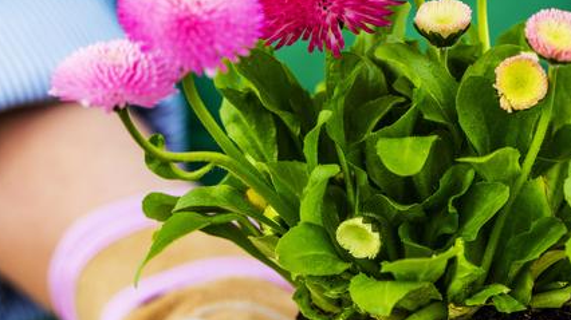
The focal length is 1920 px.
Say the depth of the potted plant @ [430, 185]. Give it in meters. 0.534 m
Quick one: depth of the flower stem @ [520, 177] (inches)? 20.4 in
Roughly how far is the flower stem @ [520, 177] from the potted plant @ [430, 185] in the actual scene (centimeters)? 2.9 cm
